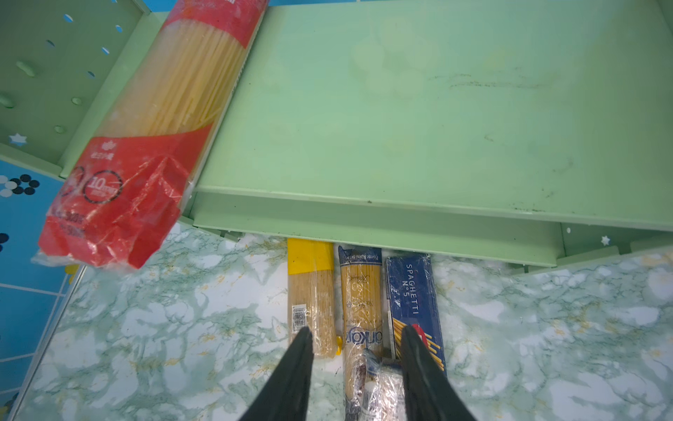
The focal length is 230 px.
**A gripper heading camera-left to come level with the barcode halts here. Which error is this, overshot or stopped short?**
stopped short

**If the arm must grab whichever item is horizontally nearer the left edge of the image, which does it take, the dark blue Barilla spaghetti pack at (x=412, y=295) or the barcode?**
the barcode

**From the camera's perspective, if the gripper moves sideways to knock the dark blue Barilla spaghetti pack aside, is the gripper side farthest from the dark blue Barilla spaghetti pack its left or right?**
left

